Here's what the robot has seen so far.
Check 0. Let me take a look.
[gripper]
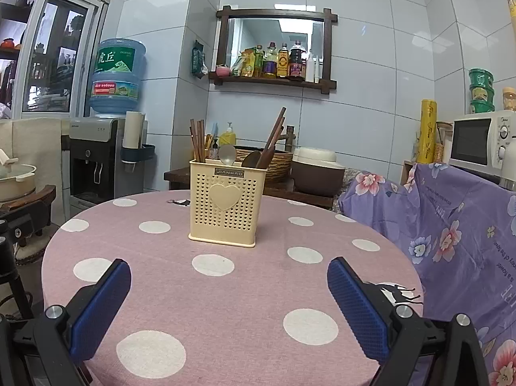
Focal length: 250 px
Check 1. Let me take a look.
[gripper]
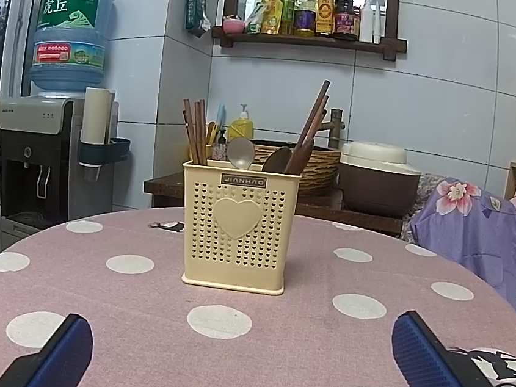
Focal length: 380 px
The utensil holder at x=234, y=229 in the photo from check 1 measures thirteen centimetres across.
